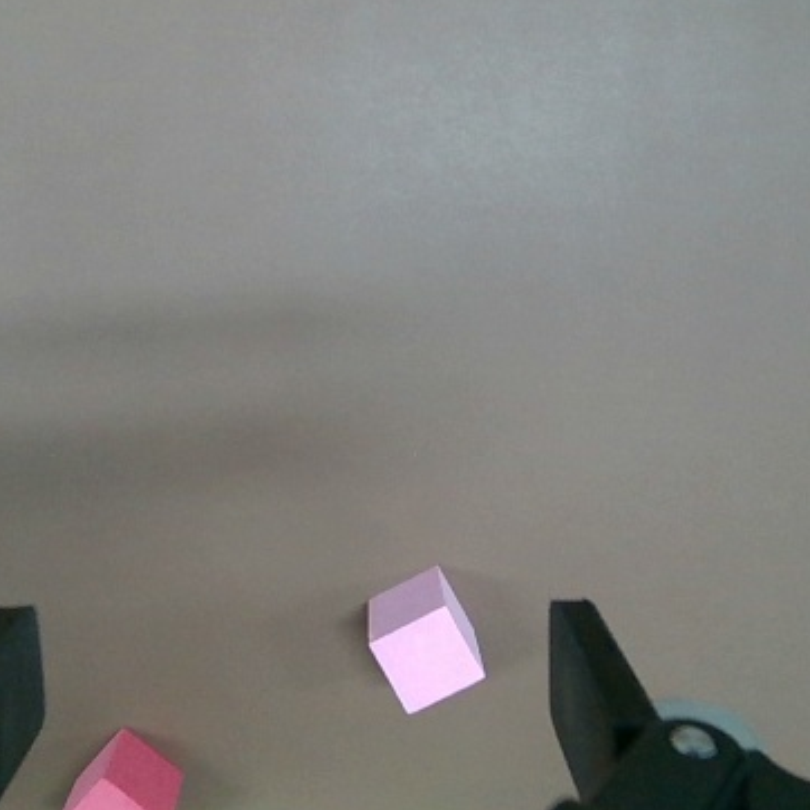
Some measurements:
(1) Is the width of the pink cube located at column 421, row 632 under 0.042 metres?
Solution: no
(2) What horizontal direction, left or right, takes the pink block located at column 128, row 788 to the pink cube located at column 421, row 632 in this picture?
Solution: right
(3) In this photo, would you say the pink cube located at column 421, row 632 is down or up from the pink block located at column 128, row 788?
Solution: up
